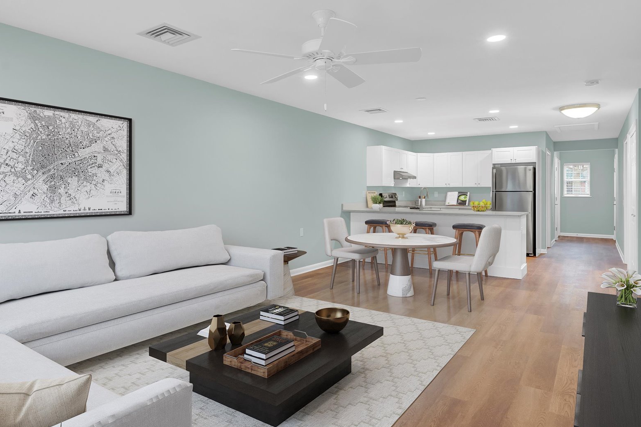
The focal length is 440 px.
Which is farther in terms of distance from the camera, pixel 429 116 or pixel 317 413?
pixel 429 116

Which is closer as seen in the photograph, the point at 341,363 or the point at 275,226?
the point at 341,363

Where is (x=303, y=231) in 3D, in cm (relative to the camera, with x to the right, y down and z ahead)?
(-26, 26, 639)

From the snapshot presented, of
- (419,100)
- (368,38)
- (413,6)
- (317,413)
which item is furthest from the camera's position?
(419,100)

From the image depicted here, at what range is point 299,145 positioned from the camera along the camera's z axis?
626 centimetres

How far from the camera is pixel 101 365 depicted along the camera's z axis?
2.93 metres

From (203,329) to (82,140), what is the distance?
2006 mm

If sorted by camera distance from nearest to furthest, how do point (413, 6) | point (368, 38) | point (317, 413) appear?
1. point (317, 413)
2. point (413, 6)
3. point (368, 38)

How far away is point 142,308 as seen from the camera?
9.99 feet

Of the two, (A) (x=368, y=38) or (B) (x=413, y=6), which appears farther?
(A) (x=368, y=38)

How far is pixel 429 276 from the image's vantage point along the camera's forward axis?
626 cm

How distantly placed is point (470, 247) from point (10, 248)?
584 cm

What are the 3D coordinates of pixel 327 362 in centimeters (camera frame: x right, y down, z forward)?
(3, 79, 234)

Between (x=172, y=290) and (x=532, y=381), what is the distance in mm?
2549

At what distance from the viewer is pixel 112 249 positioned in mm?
3629

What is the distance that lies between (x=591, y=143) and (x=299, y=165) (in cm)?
782

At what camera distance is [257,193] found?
5.49 m

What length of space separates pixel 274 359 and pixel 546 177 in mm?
8791

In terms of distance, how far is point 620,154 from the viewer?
8924mm

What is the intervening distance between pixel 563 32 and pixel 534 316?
2.56 m

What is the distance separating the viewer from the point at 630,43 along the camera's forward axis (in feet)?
12.0

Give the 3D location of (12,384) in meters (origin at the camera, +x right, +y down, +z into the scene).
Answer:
(-0.91, 0.51, 1.24)

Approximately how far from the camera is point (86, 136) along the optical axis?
3.61m
